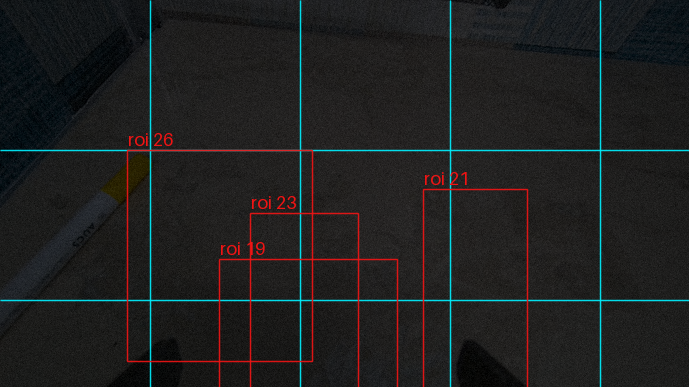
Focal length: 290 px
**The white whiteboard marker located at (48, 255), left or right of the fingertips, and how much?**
Left 15.7 centimeters

